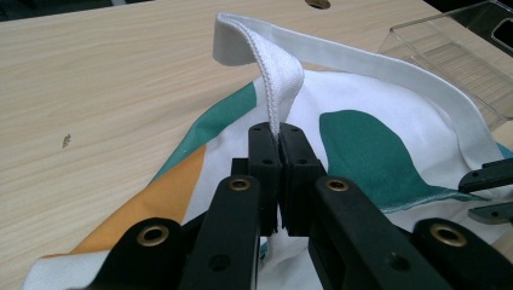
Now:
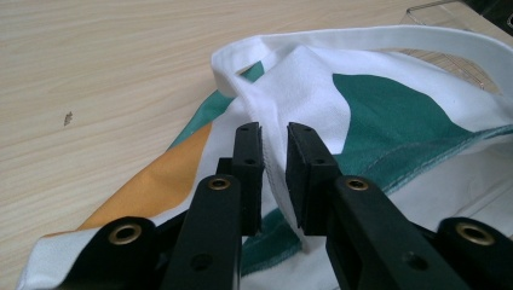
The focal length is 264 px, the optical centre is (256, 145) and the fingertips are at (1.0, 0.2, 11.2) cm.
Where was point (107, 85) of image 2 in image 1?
[104, 107]
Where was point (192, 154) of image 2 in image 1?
[192, 170]
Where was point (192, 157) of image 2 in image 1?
[192, 173]
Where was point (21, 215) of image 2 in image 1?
[20, 237]
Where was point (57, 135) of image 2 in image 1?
[56, 157]
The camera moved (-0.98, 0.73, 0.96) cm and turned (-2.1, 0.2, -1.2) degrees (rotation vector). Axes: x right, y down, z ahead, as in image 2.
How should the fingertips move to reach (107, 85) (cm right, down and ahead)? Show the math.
Match in image 1: (104, 107)
Lens distortion: small
Without the rotation = (104, 107) rotated by (2.1, -0.2, 1.2) degrees = (103, 94)
Disparity in y = 94 − 85 = 9 px, too small to triangulate
Estimated depth ≈ 26.9 cm
Right of the camera ≈ -15.4 cm
Down from the camera ≈ -6.2 cm
From the fingertips = (right, down, depth) − fingertips = (-15.4, -6.2, 26.9) − (1.0, 0.2, 11.2) = (-16.4, -6.4, 15.7) cm
Would closing now pinch that exact spot? no
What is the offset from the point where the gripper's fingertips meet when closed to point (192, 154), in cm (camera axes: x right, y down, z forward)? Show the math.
Match in image 1: (192, 170)
Lens distortion: small
Without the rotation = (192, 170) rotated by (2.1, -0.2, 1.2) degrees = (191, 159)
Disparity in y = 159 − 154 = 5 px, too small to triangulate
Estimated depth ≈ 20.6 cm
Right of the camera = (x − centre x) × depth / focal length = (192 − 256) × 20.6 / 264 = -5.0 cm
Down from the camera = (y − centre y) × depth / focal length = (154 − 145) × 20.6 / 264 = 0.7 cm
From the fingertips = (right, down, depth) − fingertips = (-5.0, 0.7, 20.6) − (1.0, 0.2, 11.2) = (-6.0, 0.5, 9.4) cm
Would closing now pinch that exact spot? no
